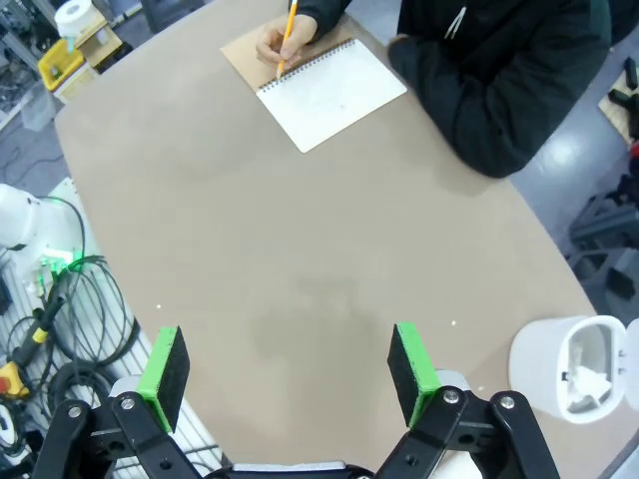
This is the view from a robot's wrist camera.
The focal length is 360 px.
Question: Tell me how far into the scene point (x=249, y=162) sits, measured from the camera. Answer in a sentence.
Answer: It's about 21.1 in away.

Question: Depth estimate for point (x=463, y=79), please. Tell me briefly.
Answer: 19.4 in.

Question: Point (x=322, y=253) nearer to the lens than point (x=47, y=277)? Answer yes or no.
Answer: Yes.

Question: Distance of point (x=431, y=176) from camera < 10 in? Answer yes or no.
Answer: No.

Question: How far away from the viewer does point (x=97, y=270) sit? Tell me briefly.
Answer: About 25.8 in from the camera.

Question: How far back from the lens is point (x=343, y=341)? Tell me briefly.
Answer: Depth: 18.9 in.

